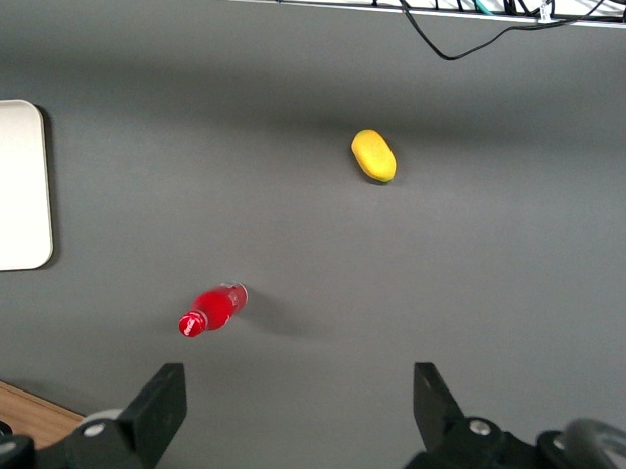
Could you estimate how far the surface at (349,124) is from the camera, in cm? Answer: 61.8
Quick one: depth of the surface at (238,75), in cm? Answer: 61.7
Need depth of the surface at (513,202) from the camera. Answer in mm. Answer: 615
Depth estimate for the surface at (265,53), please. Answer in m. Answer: 0.613
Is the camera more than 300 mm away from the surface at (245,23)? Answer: Yes
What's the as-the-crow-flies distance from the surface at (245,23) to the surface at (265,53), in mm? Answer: 53
